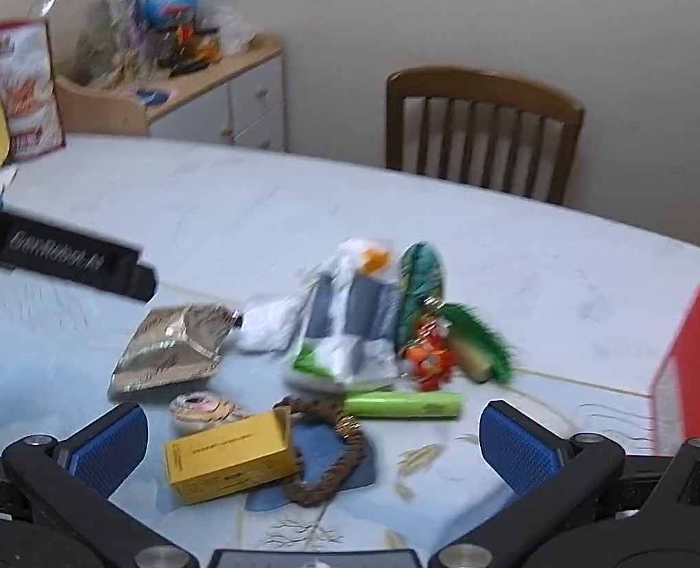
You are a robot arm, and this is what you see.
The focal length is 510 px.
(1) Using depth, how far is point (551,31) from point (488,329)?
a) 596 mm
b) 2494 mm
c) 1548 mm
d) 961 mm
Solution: d)
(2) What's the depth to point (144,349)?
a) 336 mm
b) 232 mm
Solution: a)
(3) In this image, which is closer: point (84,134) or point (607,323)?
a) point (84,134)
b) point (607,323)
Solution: b)
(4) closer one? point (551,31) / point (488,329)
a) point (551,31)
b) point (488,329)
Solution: b)
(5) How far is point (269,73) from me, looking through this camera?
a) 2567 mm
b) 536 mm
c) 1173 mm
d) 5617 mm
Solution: c)
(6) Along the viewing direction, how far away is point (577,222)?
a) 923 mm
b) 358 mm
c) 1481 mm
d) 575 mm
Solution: d)
